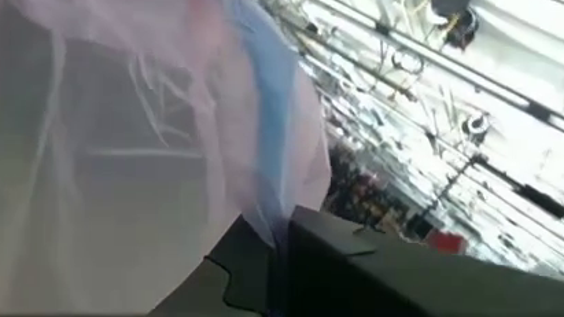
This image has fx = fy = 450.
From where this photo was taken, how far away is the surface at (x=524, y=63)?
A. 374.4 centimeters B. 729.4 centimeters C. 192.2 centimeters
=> A
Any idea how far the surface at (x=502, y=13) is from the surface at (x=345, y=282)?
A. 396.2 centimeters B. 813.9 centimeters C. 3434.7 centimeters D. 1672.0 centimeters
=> A
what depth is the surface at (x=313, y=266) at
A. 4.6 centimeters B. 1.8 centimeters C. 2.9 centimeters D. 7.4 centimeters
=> D
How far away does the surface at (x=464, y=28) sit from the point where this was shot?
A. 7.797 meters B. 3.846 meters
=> B
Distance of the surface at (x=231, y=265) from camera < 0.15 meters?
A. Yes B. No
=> A
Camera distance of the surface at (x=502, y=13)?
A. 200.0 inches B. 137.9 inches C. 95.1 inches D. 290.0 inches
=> B
